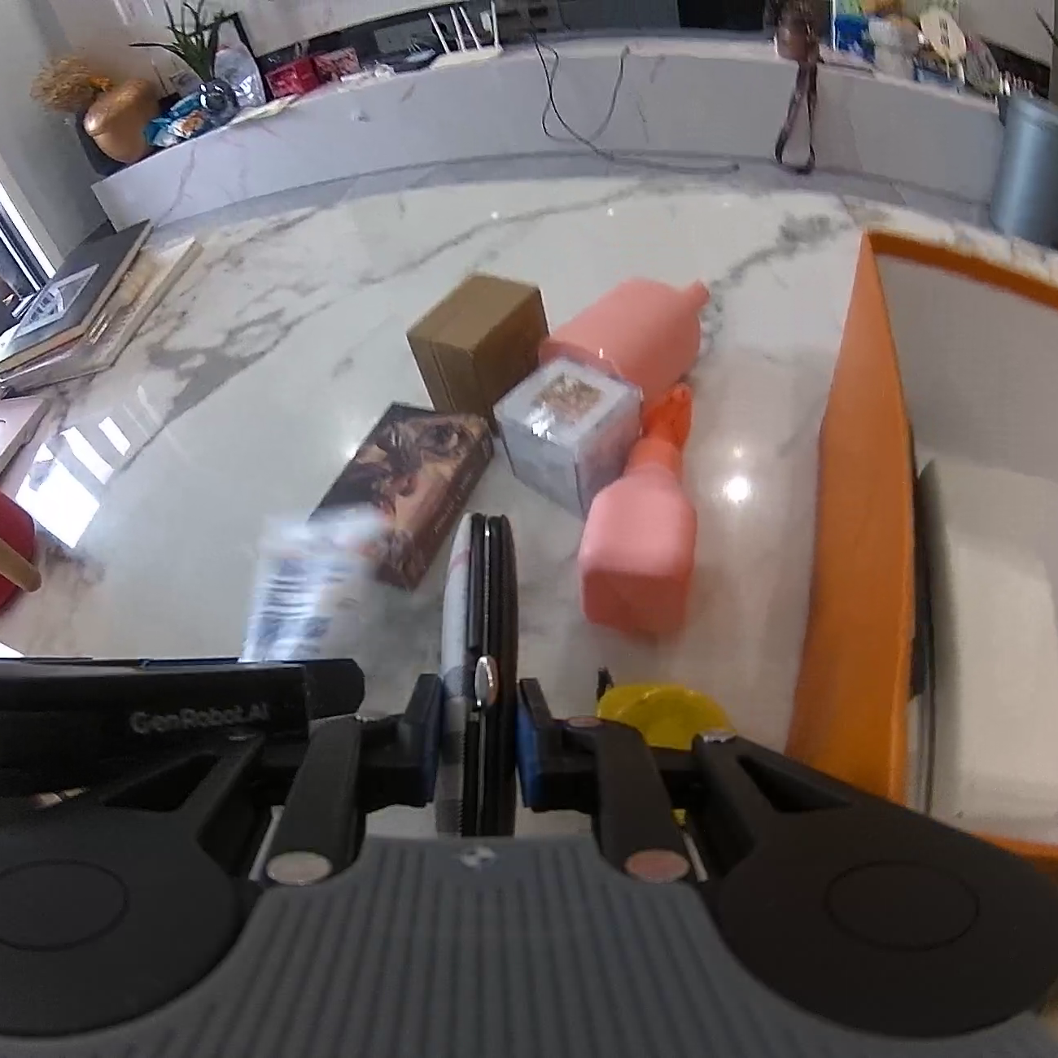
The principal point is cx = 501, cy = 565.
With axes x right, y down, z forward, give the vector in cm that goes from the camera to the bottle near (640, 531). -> (5.7, -0.6, 21.3)
